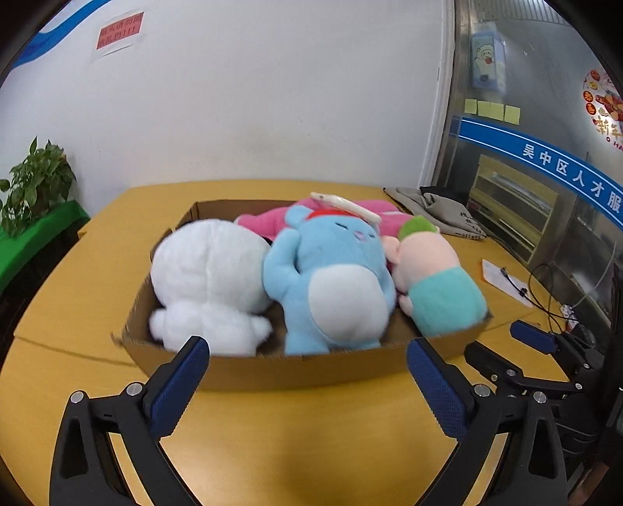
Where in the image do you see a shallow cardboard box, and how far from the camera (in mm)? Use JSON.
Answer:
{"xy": [351, 370], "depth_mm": 227}

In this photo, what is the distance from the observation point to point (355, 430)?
0.675 feet

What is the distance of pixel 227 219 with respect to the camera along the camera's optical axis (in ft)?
1.496

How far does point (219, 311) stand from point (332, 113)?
84.7 centimetres

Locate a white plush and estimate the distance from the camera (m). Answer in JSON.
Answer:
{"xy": [206, 276], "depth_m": 0.222}

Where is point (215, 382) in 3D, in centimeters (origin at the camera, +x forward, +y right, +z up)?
(20.7, -9.3, -11.5)

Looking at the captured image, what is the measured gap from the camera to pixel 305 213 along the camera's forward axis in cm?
29.3

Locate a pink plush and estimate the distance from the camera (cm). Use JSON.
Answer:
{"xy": [265, 220], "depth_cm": 41.1}

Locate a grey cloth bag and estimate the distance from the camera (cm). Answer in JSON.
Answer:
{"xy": [436, 210], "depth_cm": 67.0}

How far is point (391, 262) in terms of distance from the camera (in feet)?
1.063

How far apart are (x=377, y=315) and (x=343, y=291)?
0.160 ft

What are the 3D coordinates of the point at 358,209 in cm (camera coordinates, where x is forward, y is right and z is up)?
(28.0, 6.1, 6.9)

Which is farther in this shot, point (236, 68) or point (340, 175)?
point (340, 175)

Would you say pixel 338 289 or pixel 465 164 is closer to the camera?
pixel 338 289

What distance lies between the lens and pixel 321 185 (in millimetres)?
885

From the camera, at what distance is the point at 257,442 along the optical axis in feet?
0.609

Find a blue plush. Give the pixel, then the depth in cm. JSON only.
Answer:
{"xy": [331, 280], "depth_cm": 23.3}

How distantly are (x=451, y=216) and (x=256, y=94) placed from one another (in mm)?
804

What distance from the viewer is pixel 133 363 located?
0.737ft

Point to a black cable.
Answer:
(522, 292)

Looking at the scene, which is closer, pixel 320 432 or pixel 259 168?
pixel 320 432

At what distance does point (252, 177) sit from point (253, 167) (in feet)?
0.131

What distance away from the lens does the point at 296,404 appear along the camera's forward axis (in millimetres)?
227
